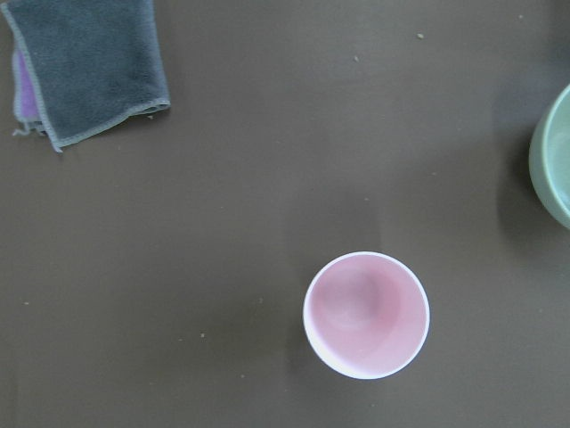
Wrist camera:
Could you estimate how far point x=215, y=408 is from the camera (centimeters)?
The camera is 33.3 centimeters from point x=215, y=408.
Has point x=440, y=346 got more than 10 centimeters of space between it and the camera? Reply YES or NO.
YES
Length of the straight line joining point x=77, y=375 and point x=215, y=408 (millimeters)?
118 millimeters or so.
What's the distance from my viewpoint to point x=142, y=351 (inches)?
The depth is 13.3 inches.
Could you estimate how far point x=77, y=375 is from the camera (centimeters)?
Around 33.9 centimeters.
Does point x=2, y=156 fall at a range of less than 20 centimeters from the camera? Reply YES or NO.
NO
